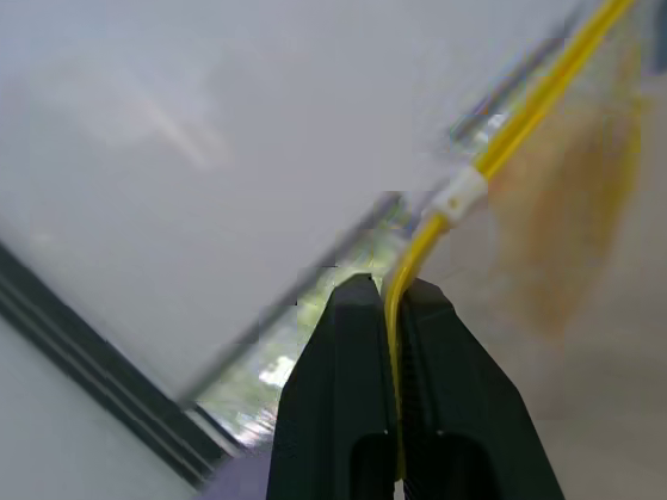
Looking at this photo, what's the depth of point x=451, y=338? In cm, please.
approximately 7.0 cm
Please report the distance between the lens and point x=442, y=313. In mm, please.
approximately 74 mm
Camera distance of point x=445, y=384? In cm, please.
approximately 6.3 cm
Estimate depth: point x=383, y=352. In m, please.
approximately 0.067 m
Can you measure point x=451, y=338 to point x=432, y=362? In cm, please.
approximately 0.6 cm
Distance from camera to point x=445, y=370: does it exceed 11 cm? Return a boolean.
false
